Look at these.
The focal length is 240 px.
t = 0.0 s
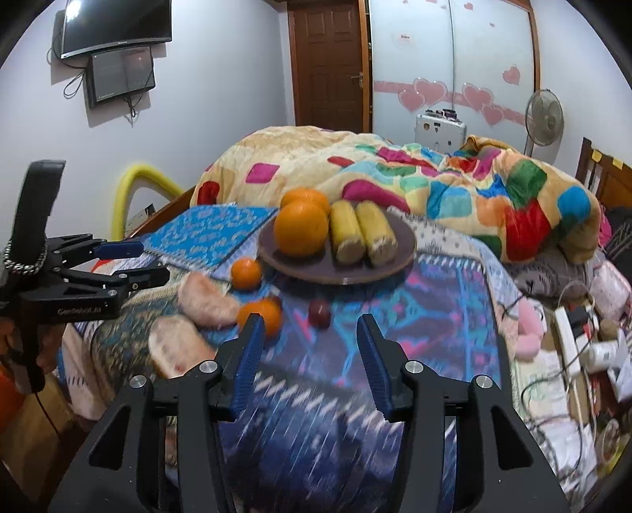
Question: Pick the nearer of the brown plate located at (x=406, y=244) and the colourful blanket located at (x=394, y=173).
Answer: brown plate

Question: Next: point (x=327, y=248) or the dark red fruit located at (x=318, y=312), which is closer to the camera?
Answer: dark red fruit located at (x=318, y=312)

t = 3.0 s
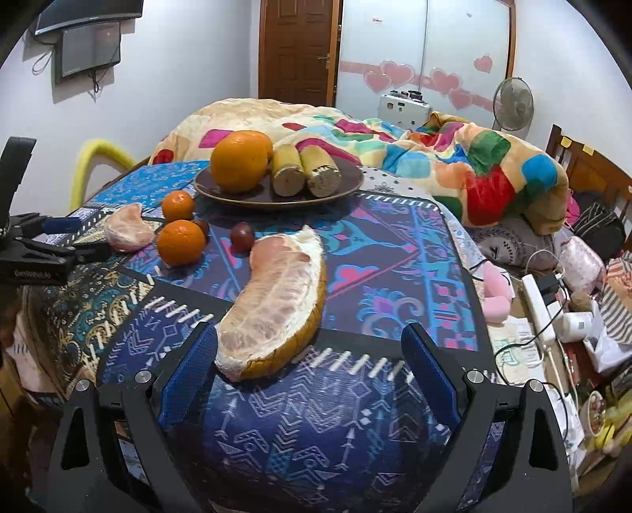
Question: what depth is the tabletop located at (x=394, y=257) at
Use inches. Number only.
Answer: 7.3

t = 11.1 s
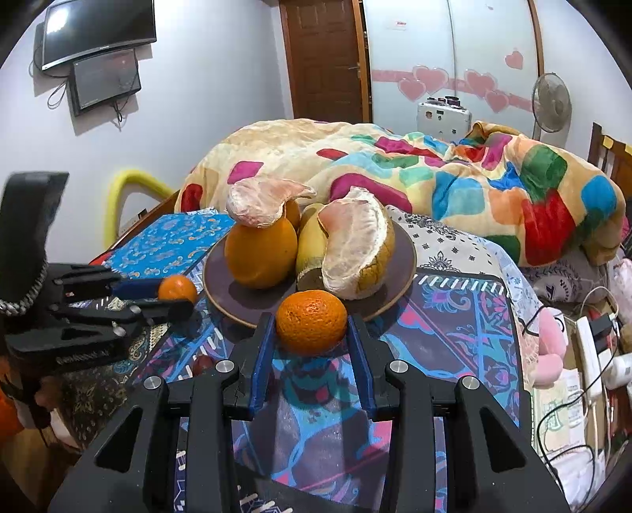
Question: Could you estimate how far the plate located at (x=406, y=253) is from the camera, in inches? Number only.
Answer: 7.9

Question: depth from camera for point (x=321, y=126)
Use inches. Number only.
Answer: 33.6

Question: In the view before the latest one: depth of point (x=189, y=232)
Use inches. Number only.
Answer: 6.1

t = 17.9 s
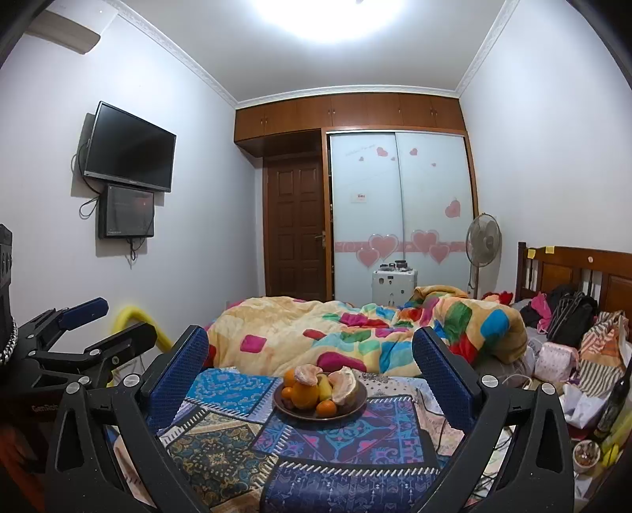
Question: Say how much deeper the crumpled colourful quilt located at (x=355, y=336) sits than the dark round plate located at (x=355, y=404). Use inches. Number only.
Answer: 19.9

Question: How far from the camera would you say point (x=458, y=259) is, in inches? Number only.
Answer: 81.0

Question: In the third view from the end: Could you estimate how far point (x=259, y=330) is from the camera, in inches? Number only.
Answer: 4.2

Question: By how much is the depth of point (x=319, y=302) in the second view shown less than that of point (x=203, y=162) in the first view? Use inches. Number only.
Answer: 55.8

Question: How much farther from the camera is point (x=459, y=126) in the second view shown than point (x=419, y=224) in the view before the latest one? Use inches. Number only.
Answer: 14.4

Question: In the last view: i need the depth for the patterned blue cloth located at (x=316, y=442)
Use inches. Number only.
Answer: 12.7

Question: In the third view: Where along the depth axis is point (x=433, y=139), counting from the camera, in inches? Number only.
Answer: 31.8

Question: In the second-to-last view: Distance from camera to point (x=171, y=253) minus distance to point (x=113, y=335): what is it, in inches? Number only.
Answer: 7.5

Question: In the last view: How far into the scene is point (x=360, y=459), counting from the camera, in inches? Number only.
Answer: 10.8

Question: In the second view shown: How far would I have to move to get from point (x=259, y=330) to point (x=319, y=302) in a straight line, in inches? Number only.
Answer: 1.3

